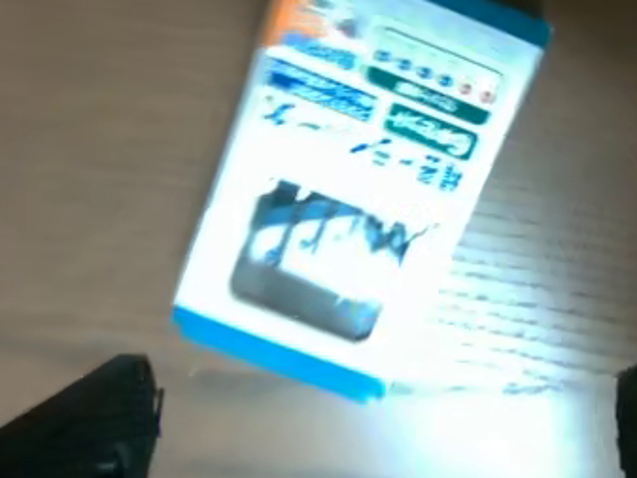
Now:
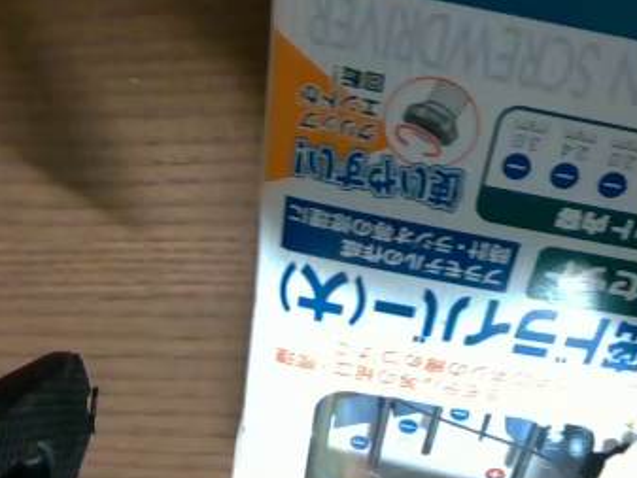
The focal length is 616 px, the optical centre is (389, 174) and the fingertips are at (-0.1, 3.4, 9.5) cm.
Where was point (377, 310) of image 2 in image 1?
[303, 126]
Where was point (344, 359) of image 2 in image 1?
[283, 153]
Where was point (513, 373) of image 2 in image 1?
[371, 175]
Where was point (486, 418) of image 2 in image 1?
[353, 207]
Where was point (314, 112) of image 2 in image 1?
[296, 15]
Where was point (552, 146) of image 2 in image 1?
[400, 49]
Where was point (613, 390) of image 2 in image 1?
[420, 195]
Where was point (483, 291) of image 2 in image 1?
[358, 121]
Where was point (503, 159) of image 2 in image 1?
[376, 52]
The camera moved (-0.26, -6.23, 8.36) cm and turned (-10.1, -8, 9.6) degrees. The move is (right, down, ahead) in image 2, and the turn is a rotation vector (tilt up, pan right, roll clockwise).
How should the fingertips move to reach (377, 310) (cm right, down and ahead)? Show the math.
In image 1: (303, 126)
Lens distortion: small
Corrected for the turn = (303, 126) rotated by (10.1, 8, -9.6) degrees = (372, 24)
Shift in y = 24 - 310 = -286 px
Pixels from centre = 24 - 174 = -150 px
Depth = (focal length * move down - pixels from centre * move ahead) / shift = (616 * (-6.23) - (-150) * 8.36) / (-286) = (-3837.68 - (-1254)) / (-286) = -2583.68 / (-286) = 9.0 cm
Right of the camera = (x - centre x) * depth / focal length = (377 - 389) * 9.0 / 616 = -0.2 cm
Down from the camera = (y - centre y) * depth / focal length = (310 - 174) * 9.0 / 616 = 2.0 cm
From the fingertips = (right, down, depth) - fingertips = (-0.2, 2.0, 9.0) - (-0.1, 3.4, 9.5) = (-0.1, -1.4, -0.5) cm
If I closed now, would that point be between the fingertips? maybe
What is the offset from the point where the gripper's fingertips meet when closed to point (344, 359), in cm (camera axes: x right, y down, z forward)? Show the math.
In image 1: (283, 153)
Lens distortion: small
Corrected for the turn = (283, 153) rotated by (10.1, 8, -9.6) degrees = (357, 55)
Shift in y = 55 - 359 = -304 px
Pixels from centre = 55 - 174 = -119 px
Depth = (focal length * move down - pixels from centre * move ahead) / shift = (616 * (-6.23) - (-119) * 8.36) / (-304) = (-3837.68 - (-994.84)) / (-304) = -2842.84 / (-304) = 9.4 cm
Right of the camera = (x - centre x) * depth / focal length = (344 - 389) * 9.4 / 616 = -0.7 cm
Down from the camera = (y - centre y) * depth / focal length = (359 - 174) * 9.4 / 616 = 2.8 cm
From the fingertips = (right, down, depth) - fingertips = (-0.7, 2.8, 9.4) - (-0.1, 3.4, 9.5) = (-0.6, -0.6, -0.1) cm
If I closed now, would that point be between the fingertips? yes
